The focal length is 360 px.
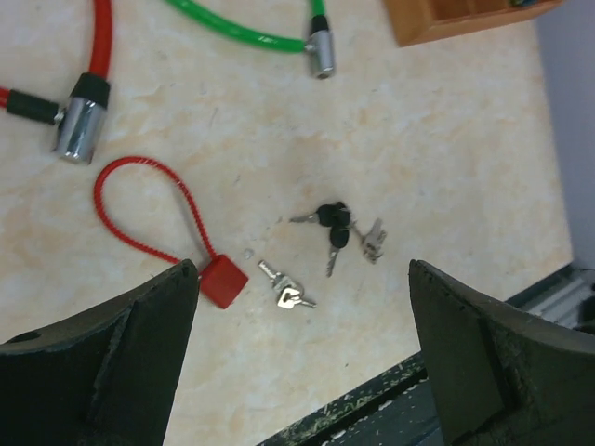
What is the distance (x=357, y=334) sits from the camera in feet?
1.237

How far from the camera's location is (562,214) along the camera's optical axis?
0.620 m

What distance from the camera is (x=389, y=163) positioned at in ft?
1.354

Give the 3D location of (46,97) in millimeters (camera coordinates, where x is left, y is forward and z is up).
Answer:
(177, 248, 88)

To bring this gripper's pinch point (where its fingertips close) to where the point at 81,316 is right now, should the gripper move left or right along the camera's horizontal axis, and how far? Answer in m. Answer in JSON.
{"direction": "left", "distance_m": 0.057}

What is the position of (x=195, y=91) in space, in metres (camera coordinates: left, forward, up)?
(0.089, 0.302, 0.111)

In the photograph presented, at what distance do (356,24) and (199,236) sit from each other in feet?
0.950

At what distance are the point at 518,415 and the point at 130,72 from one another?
0.311m

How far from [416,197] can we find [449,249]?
0.086 meters

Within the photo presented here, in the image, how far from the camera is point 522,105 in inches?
22.46

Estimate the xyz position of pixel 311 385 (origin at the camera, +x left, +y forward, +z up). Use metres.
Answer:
(-0.009, 0.346, -0.155)

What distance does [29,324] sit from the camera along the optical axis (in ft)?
0.778

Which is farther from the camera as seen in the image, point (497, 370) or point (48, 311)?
point (48, 311)

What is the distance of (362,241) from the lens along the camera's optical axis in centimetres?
38.6

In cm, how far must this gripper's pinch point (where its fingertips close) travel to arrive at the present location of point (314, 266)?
20.7

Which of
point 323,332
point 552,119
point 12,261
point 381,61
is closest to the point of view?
point 12,261

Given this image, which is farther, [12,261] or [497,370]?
[12,261]

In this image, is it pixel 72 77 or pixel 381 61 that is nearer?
pixel 72 77

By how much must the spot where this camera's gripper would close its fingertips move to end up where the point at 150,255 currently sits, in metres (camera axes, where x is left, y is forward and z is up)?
(0.118, 0.129, -0.005)

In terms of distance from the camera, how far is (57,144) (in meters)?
0.234

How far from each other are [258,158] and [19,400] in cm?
28.6

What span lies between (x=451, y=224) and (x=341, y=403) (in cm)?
25.6

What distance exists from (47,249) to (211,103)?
0.167 m

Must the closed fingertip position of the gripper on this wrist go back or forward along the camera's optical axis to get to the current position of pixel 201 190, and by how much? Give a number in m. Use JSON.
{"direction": "forward", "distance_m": 0.152}

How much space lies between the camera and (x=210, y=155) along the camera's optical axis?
30.6cm

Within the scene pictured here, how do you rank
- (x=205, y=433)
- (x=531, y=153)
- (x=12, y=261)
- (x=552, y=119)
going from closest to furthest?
(x=12, y=261) → (x=205, y=433) → (x=531, y=153) → (x=552, y=119)

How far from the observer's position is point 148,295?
0.104 m
